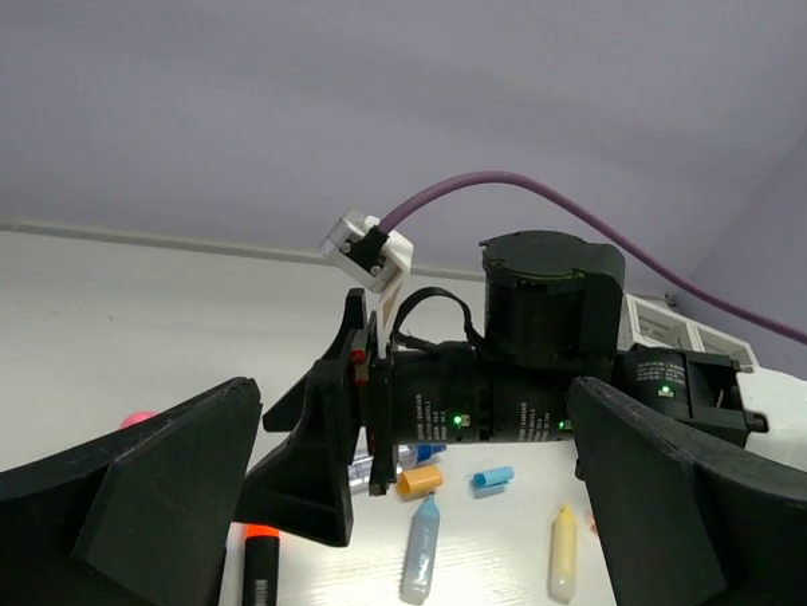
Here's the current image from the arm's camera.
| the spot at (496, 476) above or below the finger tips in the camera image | below |
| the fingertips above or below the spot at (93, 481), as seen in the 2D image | above |
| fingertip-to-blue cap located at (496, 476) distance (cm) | 42 |
